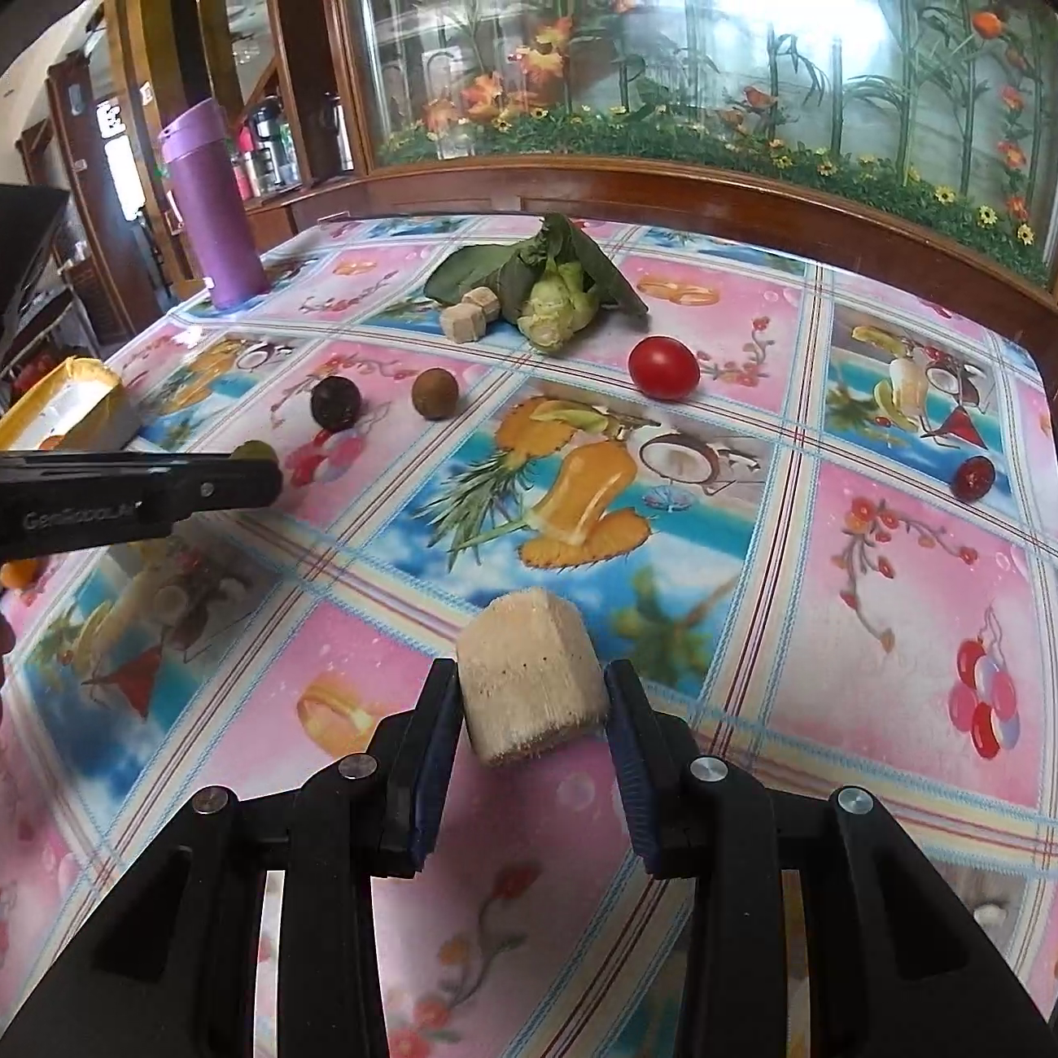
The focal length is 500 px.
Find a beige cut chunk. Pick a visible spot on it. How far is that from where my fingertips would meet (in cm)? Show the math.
Where the fingertips would meet: pixel (531, 681), depth ≈ 12.9 cm
Beige cut chunk: pixel (528, 666), depth ≈ 10.1 cm
Ahead = object depth − fingertip depth = 10.1 − 12.9 = -2.8 cm
Right of the fingertips ≈ -0.1 cm
Down from the fingertips ≈ -1.1 cm
Straight-line distance = √(ahead² + right² + down²) = √((-2.8)² + (-0.1)² + (-1.1)²) = 3.0 cm
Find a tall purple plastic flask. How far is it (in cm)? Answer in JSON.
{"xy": [243, 277], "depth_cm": 38.0}
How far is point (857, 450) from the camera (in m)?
0.193
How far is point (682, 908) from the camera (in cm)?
9.6
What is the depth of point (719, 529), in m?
0.171
